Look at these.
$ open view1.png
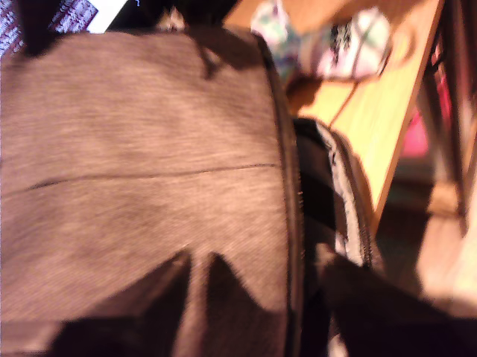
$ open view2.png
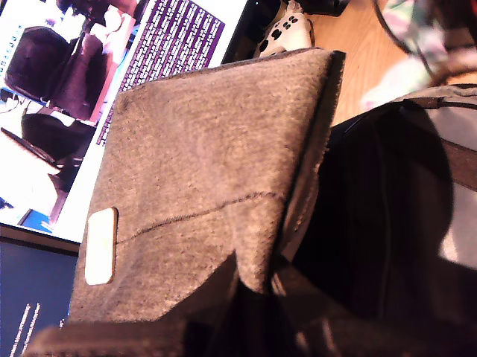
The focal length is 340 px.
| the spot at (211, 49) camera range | 57.4 cm |
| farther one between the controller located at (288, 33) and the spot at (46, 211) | The controller located at (288, 33) |
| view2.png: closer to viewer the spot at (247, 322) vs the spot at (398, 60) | The spot at (247, 322) |
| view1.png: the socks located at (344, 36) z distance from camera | 35.4 cm |
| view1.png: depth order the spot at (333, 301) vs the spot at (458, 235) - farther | The spot at (458, 235) |
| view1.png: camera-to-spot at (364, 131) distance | 34.1 cm |
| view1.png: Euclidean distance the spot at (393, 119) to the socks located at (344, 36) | 10.3 cm |
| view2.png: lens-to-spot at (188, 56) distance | 55.9 cm |
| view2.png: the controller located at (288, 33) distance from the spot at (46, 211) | 49.0 cm |
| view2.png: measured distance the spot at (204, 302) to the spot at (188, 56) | 53.5 cm |
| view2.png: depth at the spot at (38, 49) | 46.5 cm |
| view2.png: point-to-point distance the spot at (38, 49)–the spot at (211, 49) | 25.5 cm |
